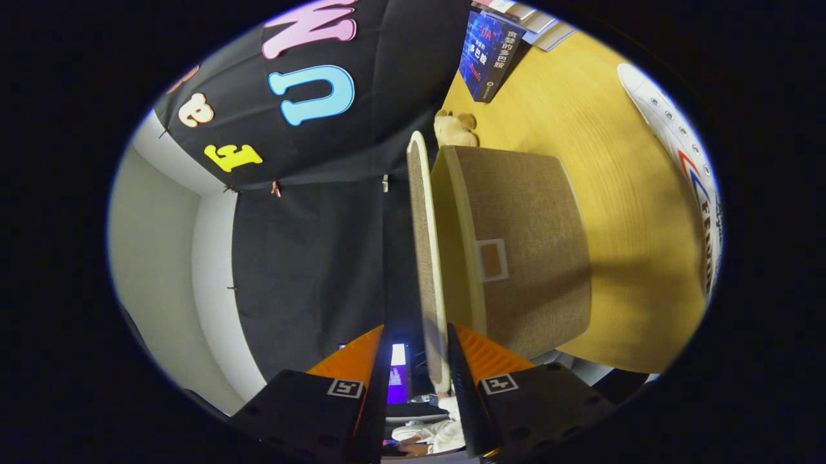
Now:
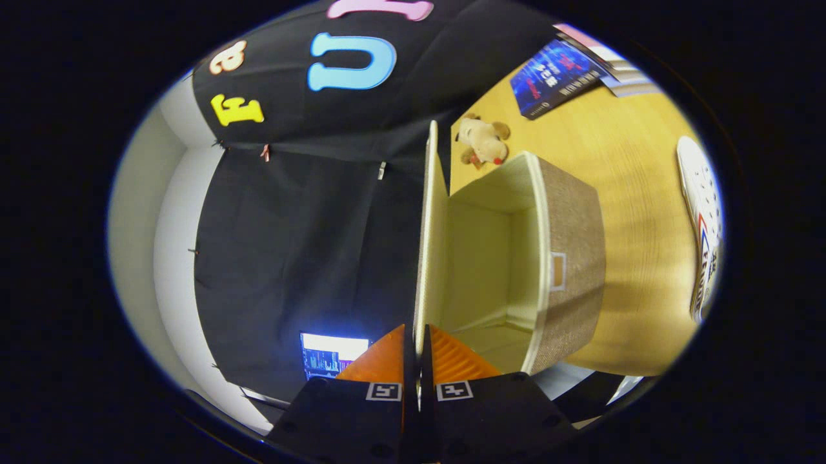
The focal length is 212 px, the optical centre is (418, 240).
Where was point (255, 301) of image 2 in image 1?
[295, 323]
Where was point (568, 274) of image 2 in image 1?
[514, 260]
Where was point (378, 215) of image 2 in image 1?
[392, 226]
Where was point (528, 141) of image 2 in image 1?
[491, 125]
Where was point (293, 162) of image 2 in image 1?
[303, 192]
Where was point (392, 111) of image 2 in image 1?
[373, 127]
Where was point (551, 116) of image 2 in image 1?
[501, 93]
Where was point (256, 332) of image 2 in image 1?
[300, 351]
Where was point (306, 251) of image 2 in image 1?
[333, 270]
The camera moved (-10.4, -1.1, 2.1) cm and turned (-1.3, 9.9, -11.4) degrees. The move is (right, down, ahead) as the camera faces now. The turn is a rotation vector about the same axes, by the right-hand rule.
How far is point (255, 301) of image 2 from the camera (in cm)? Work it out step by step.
In image 1: (295, 323)
Lens distortion: too large to triangulate
Estimated depth ≈ 86.6 cm
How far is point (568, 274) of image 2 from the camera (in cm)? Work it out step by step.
In image 1: (514, 260)
Lens distortion: too large to triangulate
Estimated depth ≈ 17.6 cm
